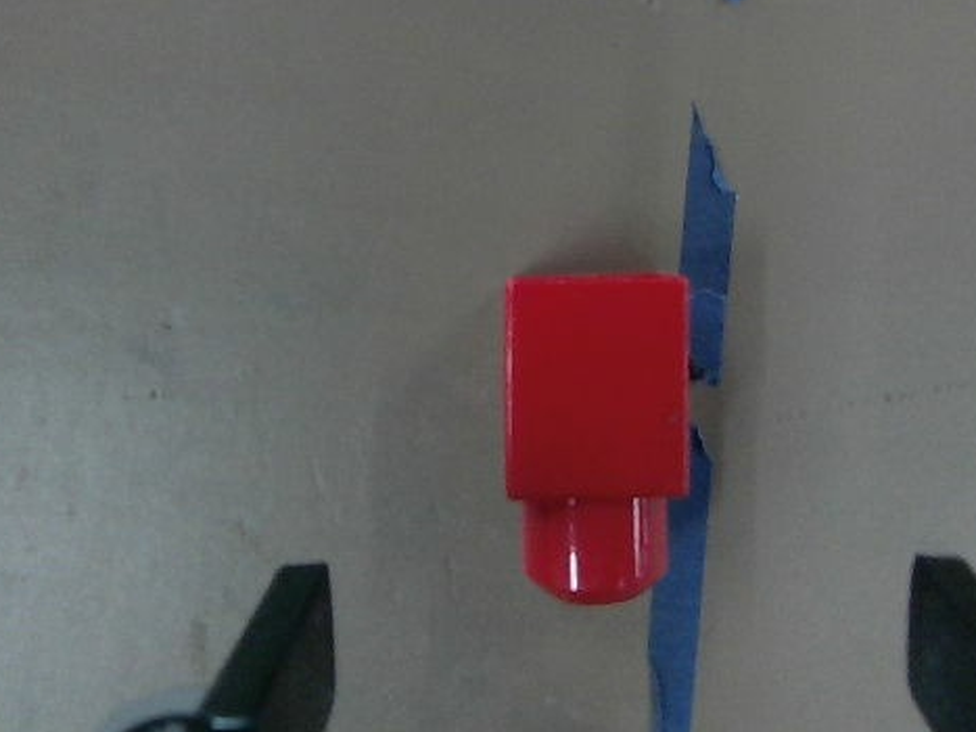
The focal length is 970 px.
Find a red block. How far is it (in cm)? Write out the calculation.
Pixel: (596, 344)
Opposite edges: (597, 277), (597, 601)
Apparent span = 601 - 277 = 324 px
Actual span ≈ 5.6 cm
Distance = focal length · actual span / apparent span = 970 · 5.6 / 324 = 16.8 cm
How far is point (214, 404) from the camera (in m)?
0.19
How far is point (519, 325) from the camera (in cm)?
16.4
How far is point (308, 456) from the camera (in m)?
0.19
